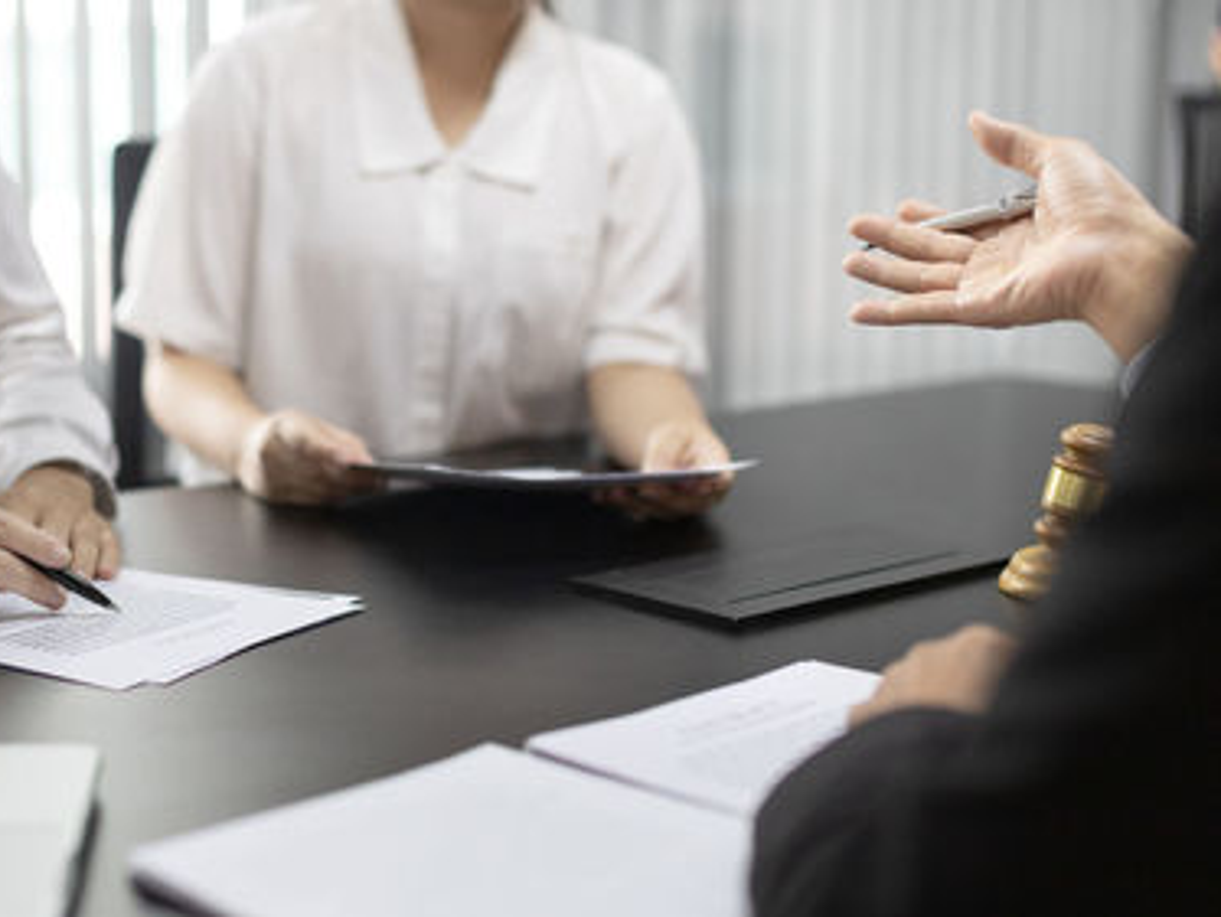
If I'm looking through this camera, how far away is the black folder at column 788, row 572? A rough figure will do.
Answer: 1.3 meters, roughly.
